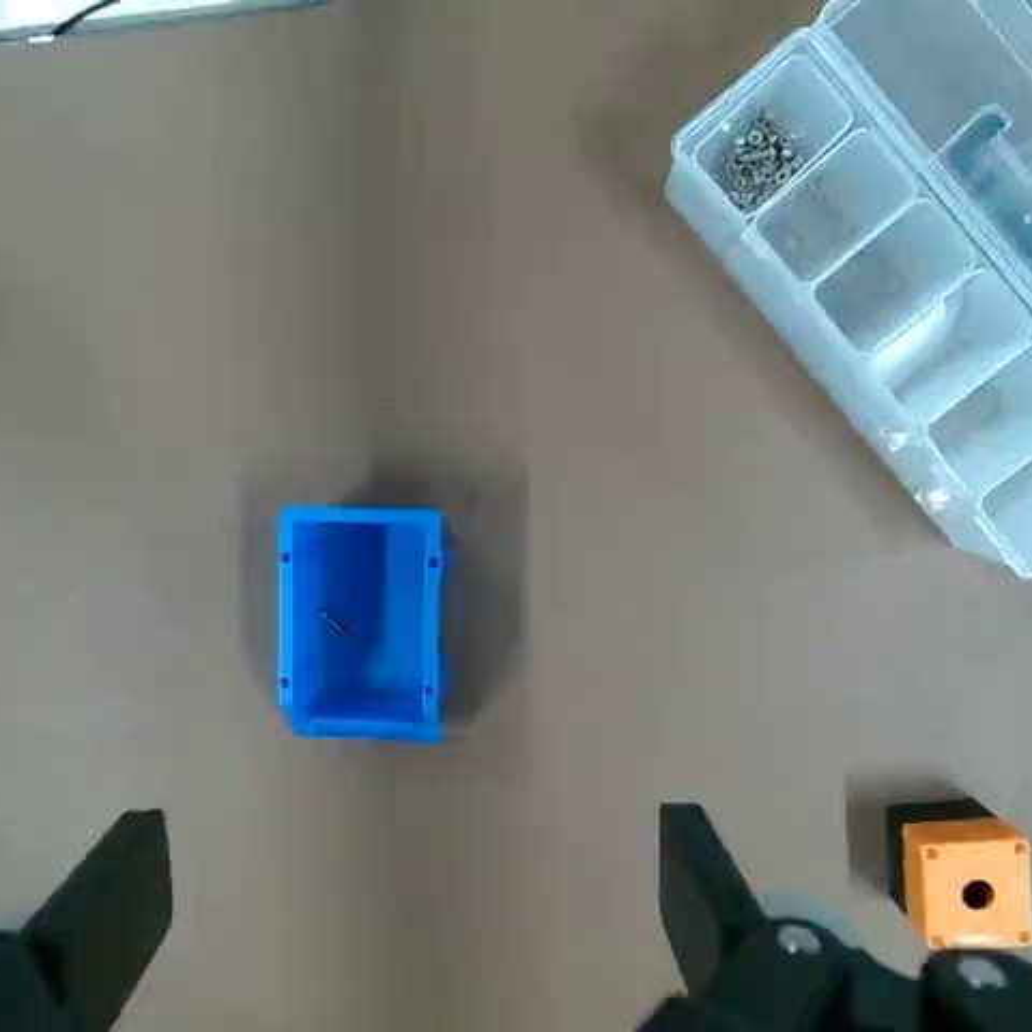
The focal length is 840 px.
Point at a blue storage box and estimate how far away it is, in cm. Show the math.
Position in the image: (362, 570)
Edges: (281, 623), (440, 625)
Apparent span = √((440 - 281)² + (625 - 623)²) = 159 px
True span ≈ 11.1 cm
Depth = focal length · true span / apparent span = 840 · 11.1 / 159 = 58.6 cm
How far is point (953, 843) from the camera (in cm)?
56.2
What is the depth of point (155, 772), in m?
0.68
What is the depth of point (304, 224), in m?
0.63
